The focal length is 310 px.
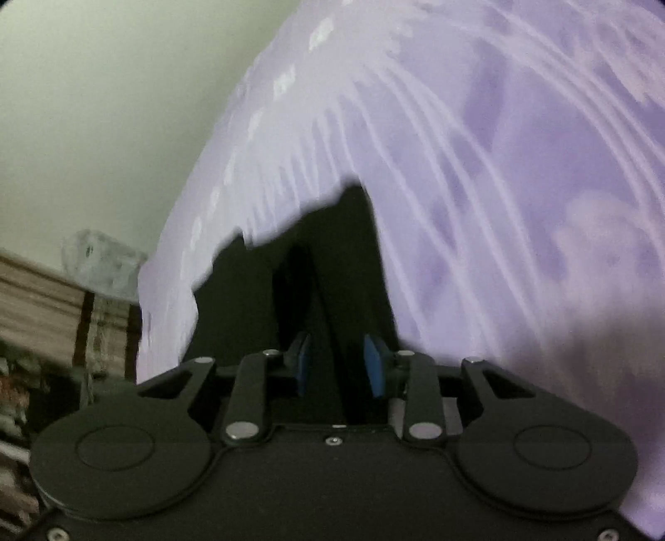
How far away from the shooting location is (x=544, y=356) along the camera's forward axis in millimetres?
103

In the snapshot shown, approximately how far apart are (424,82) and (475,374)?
209mm

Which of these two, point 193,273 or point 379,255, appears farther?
point 193,273

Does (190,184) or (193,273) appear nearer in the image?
(193,273)

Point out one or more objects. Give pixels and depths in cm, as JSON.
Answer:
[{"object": "sheet", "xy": [499, 166], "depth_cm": 14.1}, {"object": "plastic bag", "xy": [99, 266], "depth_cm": 141.5}]

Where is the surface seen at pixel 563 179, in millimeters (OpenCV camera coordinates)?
(106, -42, 109)

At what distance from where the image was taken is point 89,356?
121.7 centimetres

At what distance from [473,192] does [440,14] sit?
0.614 feet

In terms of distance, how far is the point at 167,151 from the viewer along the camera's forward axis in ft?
4.13

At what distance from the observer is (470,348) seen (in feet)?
0.44

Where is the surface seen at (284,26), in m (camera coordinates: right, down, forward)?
(-0.127, -0.613, 0.589)

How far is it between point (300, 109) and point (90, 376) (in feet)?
6.80

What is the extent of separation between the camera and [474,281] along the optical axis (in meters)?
0.14

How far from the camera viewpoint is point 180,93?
1.08 m

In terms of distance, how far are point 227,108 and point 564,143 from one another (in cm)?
83.7

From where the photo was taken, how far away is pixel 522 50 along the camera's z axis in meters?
0.13

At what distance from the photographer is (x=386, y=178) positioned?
8.34 inches

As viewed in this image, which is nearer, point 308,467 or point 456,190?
point 308,467
